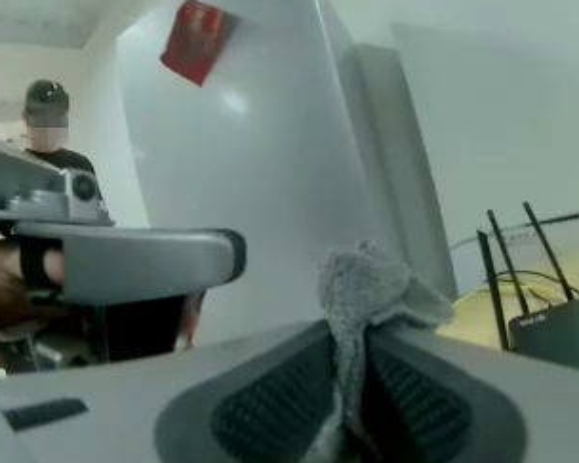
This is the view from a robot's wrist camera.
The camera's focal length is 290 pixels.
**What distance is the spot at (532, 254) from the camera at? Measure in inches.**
22 in

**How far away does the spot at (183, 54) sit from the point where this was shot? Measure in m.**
0.50 m

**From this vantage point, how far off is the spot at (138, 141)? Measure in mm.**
641 mm

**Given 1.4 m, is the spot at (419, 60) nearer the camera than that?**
yes

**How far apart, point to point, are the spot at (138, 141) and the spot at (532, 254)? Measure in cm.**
100 cm

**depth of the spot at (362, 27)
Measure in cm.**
82 cm

